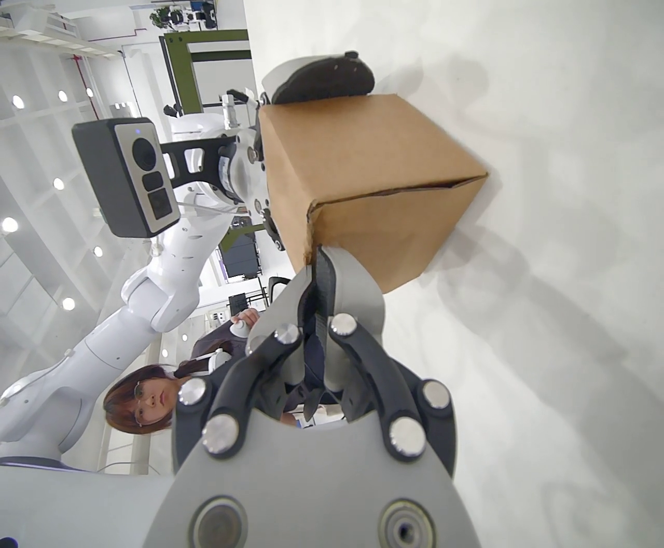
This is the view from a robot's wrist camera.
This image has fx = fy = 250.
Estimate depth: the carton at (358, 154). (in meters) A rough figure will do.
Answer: Maybe 0.10 m.
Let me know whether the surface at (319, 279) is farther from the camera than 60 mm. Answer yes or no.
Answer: Yes
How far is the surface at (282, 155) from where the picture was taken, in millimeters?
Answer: Roughly 108 mm from the viewpoint.
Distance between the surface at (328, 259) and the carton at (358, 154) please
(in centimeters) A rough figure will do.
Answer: That's roughly 5 cm.
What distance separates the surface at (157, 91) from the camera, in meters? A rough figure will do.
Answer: I'd estimate 5.31 m.
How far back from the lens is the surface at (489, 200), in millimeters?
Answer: Close to 105 mm.
